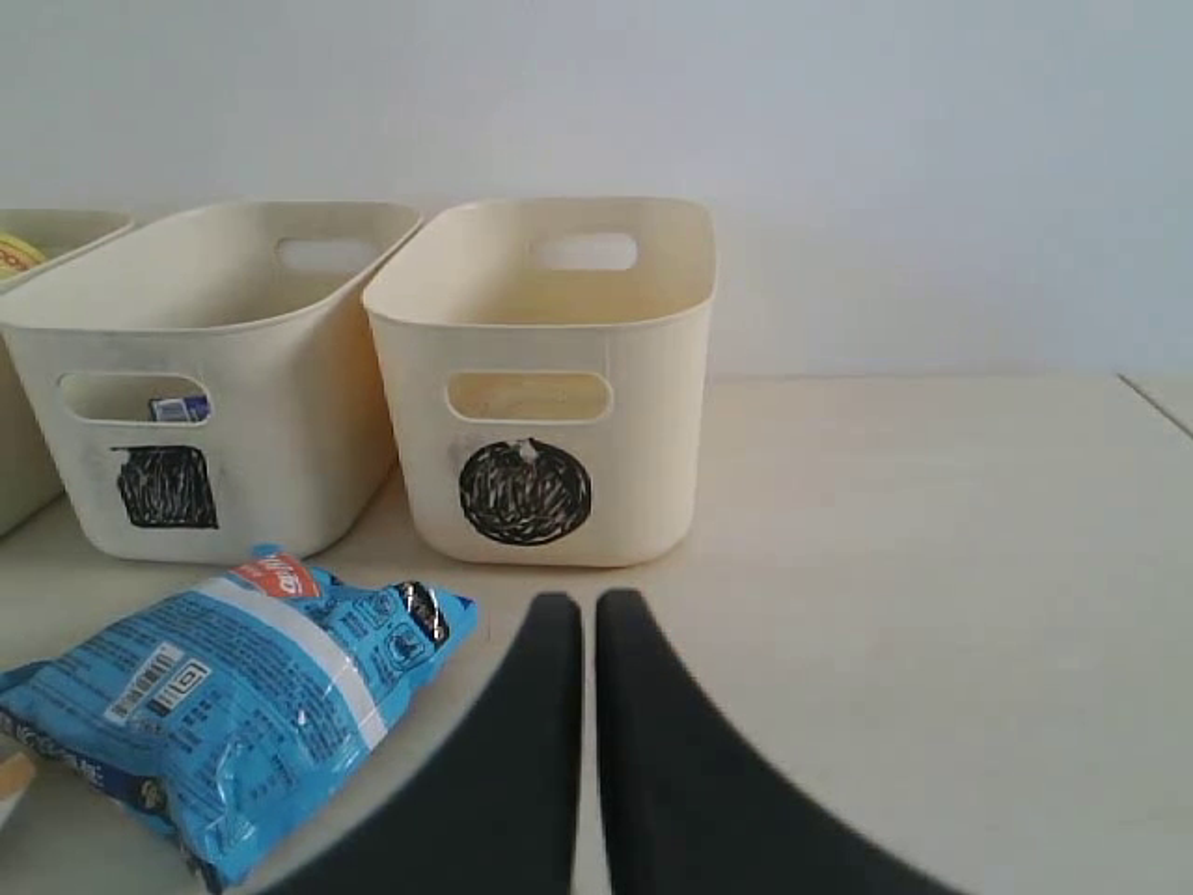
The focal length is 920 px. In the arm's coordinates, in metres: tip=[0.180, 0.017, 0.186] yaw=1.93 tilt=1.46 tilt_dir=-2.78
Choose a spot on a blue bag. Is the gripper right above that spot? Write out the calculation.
Blue bag: at (224, 690)
Spot straight below the gripper: below the picture
Offset right in the picture ~ -0.136 m
Offset up in the picture ~ 0.162 m
Picture right, in the arm's axes = (cos(yaw), sin(yaw)) = (cos(1.93), sin(1.93)) = (-0.352, 0.936)
Picture up, in the arm's axes = (-sin(yaw), cos(yaw)) = (-0.936, -0.352)
Move = offset right * picture right + offset up * picture up = -0.136 * (-0.352, 0.936) + 0.162 * (-0.936, -0.352) = (-0.104, -0.184) m
New position = tip + move = (0.180, 0.017) + (-0.104, -0.184) = (0.076, -0.167) m
Length of the move = sqrt((-0.104)**2 + (-0.184)**2) = 0.211 m
Lined up (within 0.02 m)? 0.211 >= 0.02, so no
